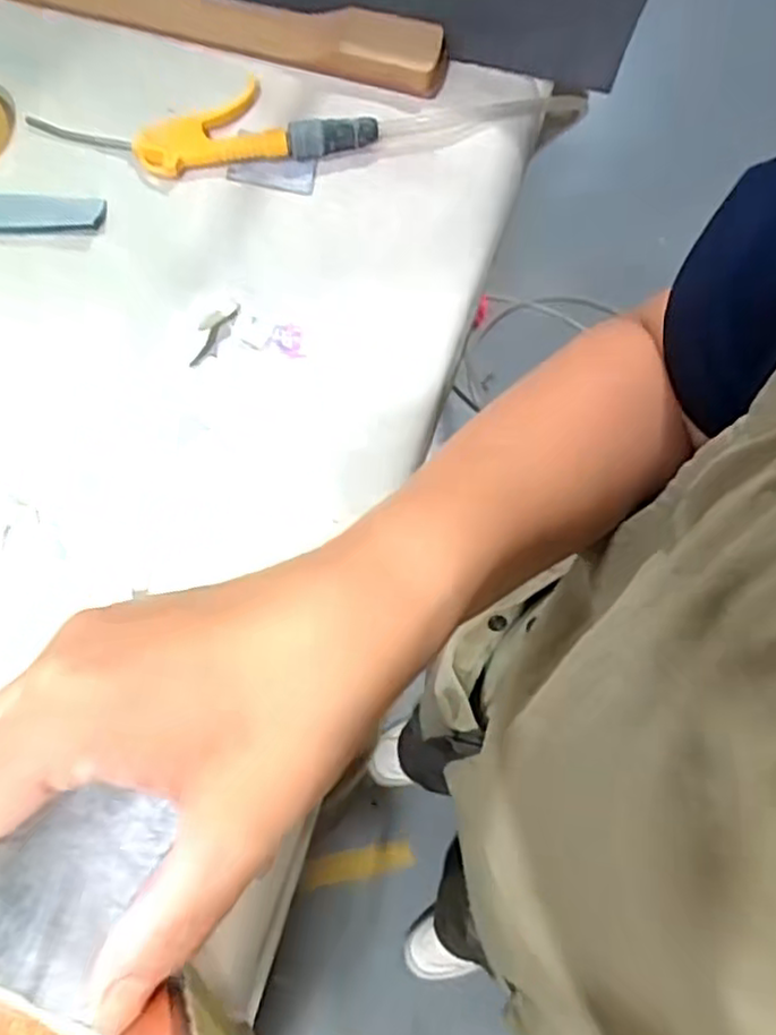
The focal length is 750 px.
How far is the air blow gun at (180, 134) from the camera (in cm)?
62.7
